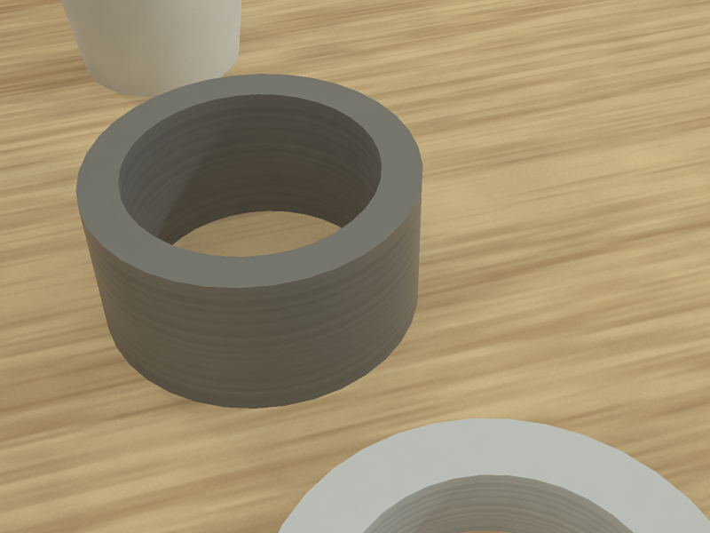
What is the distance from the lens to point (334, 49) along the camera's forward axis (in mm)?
443

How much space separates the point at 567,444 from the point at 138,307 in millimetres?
119

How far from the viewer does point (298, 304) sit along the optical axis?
276mm

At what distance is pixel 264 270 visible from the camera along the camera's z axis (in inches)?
10.76

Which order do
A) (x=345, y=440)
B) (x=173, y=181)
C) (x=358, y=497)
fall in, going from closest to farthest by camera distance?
(x=358, y=497)
(x=345, y=440)
(x=173, y=181)

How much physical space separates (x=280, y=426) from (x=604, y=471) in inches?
3.61

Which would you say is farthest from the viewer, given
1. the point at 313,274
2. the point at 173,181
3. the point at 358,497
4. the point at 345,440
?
the point at 173,181

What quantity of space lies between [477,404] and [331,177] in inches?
3.64

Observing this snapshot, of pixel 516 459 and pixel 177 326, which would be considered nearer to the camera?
pixel 516 459

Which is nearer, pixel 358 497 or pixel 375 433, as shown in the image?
pixel 358 497

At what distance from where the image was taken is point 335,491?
0.252 metres

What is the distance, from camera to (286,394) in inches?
11.77

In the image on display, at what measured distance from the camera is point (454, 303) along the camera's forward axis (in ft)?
1.087

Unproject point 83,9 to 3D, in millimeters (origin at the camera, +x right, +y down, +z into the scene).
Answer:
(-101, -96, 393)

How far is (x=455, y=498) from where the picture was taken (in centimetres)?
26.0

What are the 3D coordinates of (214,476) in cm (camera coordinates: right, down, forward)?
(-3.8, 5.7, 28.4)

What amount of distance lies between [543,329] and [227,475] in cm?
10.6

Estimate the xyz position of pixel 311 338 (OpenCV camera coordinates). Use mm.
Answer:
(-12, 20, 287)

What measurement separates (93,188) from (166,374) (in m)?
0.057

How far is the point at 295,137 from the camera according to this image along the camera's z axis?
0.342 metres

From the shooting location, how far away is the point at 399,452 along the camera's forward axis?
26.0cm

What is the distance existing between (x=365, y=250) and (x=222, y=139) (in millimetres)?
86

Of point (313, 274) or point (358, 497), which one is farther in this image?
point (313, 274)
